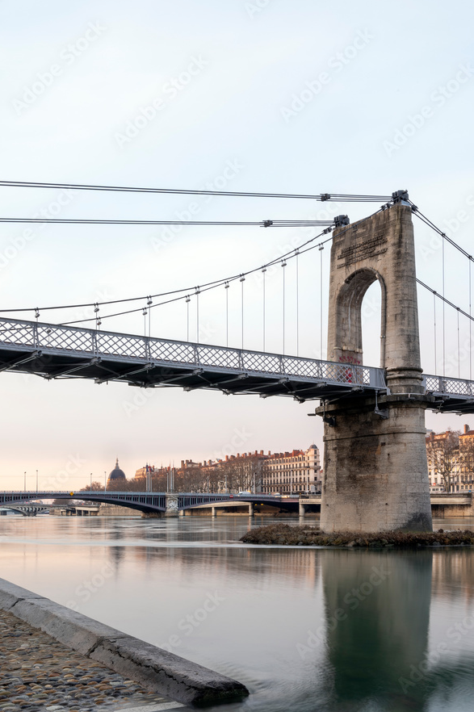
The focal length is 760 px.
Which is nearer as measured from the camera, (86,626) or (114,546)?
(86,626)

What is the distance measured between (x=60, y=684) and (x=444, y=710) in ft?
12.5

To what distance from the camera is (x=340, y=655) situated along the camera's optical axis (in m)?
10.1

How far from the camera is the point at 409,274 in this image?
111 feet

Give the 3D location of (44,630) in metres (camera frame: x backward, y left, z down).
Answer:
(-9.63, 2.47, 3.52)

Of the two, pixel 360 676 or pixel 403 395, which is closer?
pixel 360 676

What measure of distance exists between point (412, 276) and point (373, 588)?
62.2 feet

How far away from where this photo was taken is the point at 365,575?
2074 centimetres

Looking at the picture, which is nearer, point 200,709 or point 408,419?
point 200,709

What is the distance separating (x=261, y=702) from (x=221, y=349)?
941 inches

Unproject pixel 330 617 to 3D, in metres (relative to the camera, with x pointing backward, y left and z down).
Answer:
(-13.21, -1.65, 4.61)

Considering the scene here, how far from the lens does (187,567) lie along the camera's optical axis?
2332 centimetres

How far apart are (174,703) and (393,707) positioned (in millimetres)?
2315

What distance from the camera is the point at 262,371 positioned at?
3165 centimetres

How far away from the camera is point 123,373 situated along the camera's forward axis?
97.1ft

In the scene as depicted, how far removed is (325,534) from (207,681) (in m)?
28.5

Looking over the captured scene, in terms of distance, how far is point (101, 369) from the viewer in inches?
1148

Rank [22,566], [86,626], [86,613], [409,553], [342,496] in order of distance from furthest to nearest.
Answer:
1. [342,496]
2. [409,553]
3. [22,566]
4. [86,613]
5. [86,626]

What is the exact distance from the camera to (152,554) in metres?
30.6

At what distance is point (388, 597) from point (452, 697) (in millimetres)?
8321

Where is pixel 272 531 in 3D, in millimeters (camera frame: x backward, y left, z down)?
(-37318, -1764, 8719)

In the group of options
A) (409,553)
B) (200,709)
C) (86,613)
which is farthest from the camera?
(409,553)

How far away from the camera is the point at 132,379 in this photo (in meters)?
31.2
